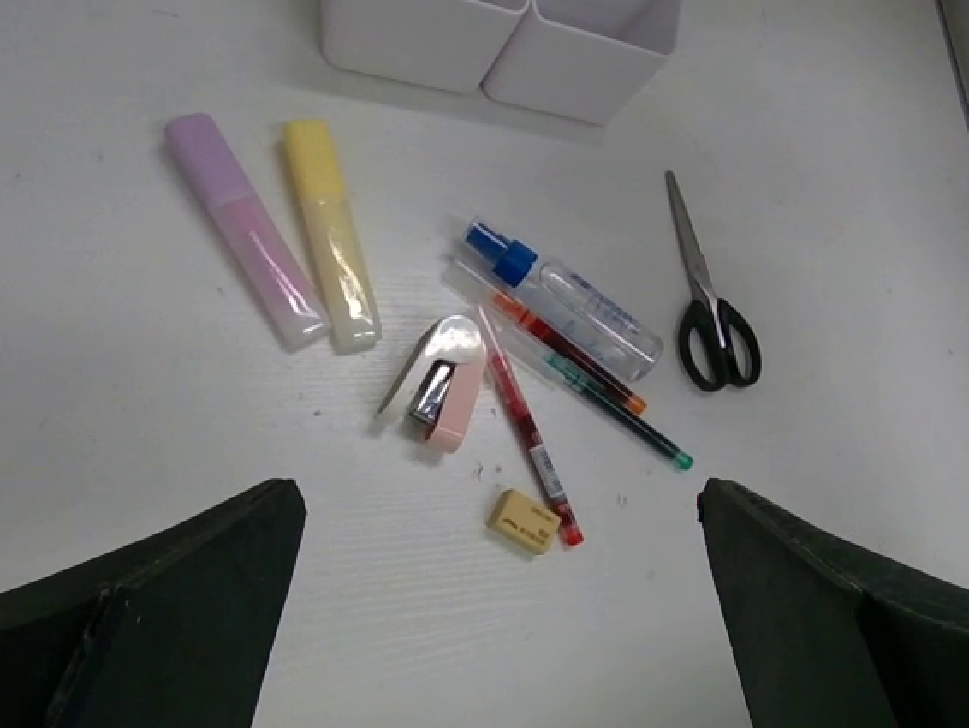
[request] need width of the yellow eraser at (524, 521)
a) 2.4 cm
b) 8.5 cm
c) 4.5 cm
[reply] a)
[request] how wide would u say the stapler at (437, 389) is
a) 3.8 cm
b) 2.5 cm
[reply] a)
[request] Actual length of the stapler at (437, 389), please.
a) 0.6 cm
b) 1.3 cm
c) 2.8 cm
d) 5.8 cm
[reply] d)
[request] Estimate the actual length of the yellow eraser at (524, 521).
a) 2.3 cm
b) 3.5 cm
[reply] b)
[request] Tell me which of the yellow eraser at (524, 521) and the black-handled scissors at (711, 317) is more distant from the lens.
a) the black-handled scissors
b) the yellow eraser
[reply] a)
